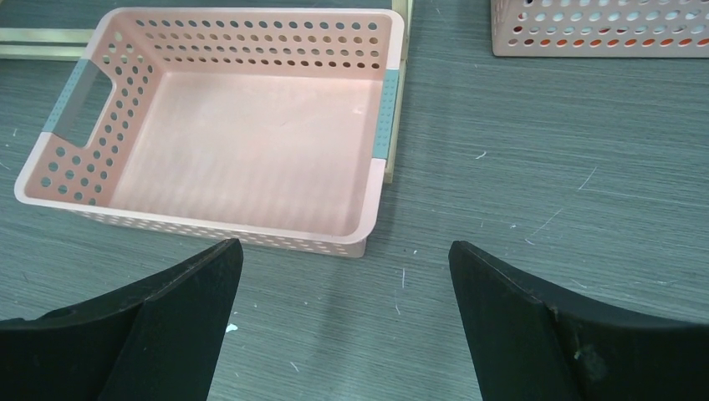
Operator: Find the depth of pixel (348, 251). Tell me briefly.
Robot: In this image, the depth of pixel (348, 251) is roughly 280 mm.
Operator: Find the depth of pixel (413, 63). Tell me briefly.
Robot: In this image, the depth of pixel (413, 63) is roughly 388 mm.
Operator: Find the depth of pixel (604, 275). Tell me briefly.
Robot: In this image, the depth of pixel (604, 275) is roughly 288 mm.
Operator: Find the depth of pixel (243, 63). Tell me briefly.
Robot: In this image, the depth of pixel (243, 63) is roughly 390 mm.
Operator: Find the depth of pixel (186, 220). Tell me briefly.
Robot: In this image, the depth of pixel (186, 220) is roughly 259 mm.
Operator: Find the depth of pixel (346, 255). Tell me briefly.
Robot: In this image, the depth of pixel (346, 255) is roughly 300 mm.
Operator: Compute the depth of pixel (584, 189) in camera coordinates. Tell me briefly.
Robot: From the lens, pixel (584, 189) is about 315 mm away.
